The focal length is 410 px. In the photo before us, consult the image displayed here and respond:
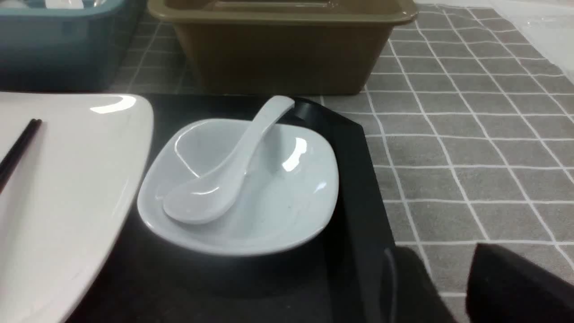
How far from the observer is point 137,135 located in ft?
1.054

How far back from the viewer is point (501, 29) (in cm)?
54.4

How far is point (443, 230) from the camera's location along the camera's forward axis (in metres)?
0.287

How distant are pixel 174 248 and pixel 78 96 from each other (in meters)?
0.178

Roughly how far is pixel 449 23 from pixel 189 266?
1.579ft

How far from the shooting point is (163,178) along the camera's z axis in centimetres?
29.1

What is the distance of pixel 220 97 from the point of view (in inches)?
14.93

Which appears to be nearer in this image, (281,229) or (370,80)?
(281,229)

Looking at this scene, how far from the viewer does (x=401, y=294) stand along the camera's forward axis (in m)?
0.089

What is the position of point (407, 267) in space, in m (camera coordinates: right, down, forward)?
(0.027, 0.023, 0.097)

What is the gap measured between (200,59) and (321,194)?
0.177m

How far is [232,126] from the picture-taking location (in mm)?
322

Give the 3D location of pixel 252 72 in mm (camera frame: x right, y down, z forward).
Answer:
(-40, -90, 380)

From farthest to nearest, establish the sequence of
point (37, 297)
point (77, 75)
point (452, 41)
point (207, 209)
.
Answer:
1. point (452, 41)
2. point (77, 75)
3. point (207, 209)
4. point (37, 297)

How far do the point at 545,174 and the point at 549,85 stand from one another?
0.161m

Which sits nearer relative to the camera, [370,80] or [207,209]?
[207,209]

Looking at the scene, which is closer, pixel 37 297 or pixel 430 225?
pixel 37 297

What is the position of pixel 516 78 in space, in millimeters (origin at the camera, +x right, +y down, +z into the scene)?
(244, -100, 451)

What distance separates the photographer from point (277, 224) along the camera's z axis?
0.278 m

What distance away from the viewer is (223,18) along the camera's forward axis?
322 millimetres

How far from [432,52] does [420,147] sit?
7.56 inches

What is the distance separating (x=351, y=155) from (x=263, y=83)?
0.138 meters

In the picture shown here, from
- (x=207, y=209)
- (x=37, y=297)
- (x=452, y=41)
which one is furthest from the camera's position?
(x=452, y=41)
